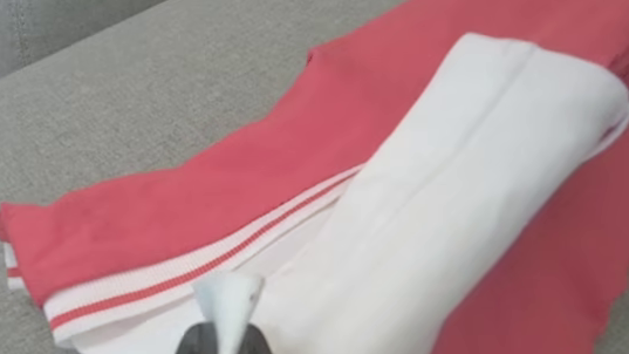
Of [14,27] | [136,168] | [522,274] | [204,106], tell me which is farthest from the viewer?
[14,27]

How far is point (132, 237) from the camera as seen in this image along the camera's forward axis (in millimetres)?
169

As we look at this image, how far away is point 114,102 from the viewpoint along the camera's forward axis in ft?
0.88

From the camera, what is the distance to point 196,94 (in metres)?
0.27

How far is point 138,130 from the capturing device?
249 millimetres

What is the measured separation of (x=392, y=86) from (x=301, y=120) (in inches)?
1.36

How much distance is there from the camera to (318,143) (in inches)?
7.98

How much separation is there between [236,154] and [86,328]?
0.08 metres

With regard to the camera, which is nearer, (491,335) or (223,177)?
(491,335)

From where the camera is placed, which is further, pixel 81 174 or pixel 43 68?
pixel 43 68

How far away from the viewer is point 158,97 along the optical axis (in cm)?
26.6

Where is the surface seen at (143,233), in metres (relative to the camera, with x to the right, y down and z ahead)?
(-0.052, 0.017, 0.170)

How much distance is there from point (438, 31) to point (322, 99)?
2.23 inches

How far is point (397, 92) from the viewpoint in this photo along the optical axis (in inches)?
8.46

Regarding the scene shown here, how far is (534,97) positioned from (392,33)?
9.6cm

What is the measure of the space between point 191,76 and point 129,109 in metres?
0.03

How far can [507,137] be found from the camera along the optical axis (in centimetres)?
14.9

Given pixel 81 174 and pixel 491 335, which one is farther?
pixel 81 174

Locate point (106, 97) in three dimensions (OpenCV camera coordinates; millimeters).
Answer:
(-99, -38, 272)

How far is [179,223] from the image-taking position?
0.577ft

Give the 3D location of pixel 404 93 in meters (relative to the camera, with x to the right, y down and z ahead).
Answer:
(0.030, -0.028, 0.215)

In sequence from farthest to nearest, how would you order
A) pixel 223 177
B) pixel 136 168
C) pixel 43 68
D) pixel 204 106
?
pixel 43 68 > pixel 204 106 > pixel 136 168 > pixel 223 177

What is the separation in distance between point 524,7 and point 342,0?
0.10 meters
